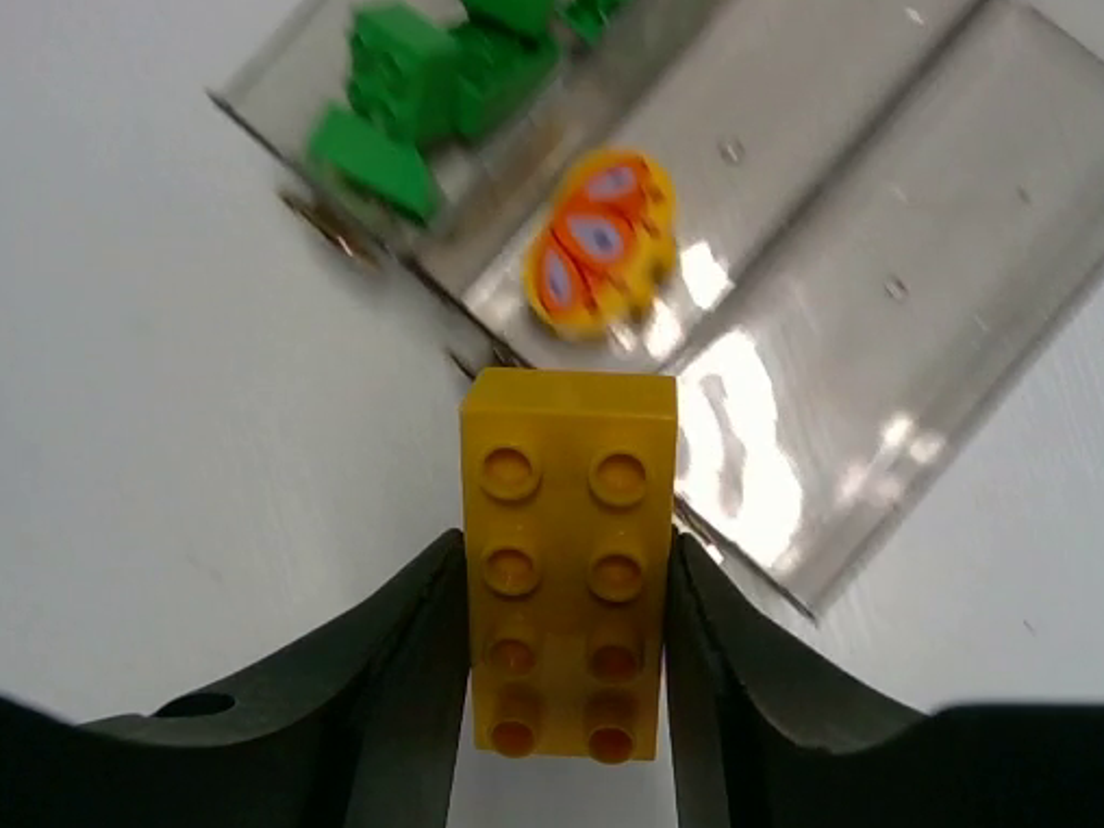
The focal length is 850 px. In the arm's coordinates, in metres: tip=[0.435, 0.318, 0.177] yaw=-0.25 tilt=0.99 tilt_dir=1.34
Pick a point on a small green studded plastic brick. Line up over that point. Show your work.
Small green studded plastic brick: pixel (400, 85)
Where the gripper would land: (571, 553)
Error right in the picture ≈ -0.063 m
Error up in the picture ≈ 0.144 m
Picture right, in the arm's axes = (cos(yaw), sin(yaw)) = (cos(-0.25), sin(-0.25)) = (0.969, -0.247)
Picture up, in the arm's axes = (-sin(yaw), cos(yaw)) = (0.247, 0.969)
Move = error right · picture right + error up · picture up = -0.063 · (0.969, -0.247) + 0.144 · (0.247, 0.969) = (-0.025, 0.155) m
Goal = tip + move = (0.435, 0.318) + (-0.025, 0.155) = (0.410, 0.473) m
Length of the move = √((-0.025)² + 0.155²) = 0.157 m
Lined up to begin with (within 0.02 m)? 0.157 ≥ 0.02, so no
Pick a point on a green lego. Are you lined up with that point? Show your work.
Green lego: pixel (377, 164)
Where the gripper would land: (571, 553)
Error right in the picture ≈ -0.075 m
Error up in the picture ≈ 0.126 m
Picture right, in the arm's axes = (cos(yaw), sin(yaw)) = (cos(-0.25), sin(-0.25)) = (0.969, -0.247)
Picture up, in the arm's axes = (-sin(yaw), cos(yaw)) = (0.247, 0.969)
Move = error right · picture right + error up · picture up = -0.075 · (0.969, -0.247) + 0.126 · (0.247, 0.969) = (-0.042, 0.141) m
Goal = tip + move = (0.435, 0.318) + (-0.042, 0.141) = (0.393, 0.459) m
Length of the move = √((-0.042)² + 0.141²) = 0.147 m
Lined up (within 0.02 m)? 0.147 ≥ 0.02, so no
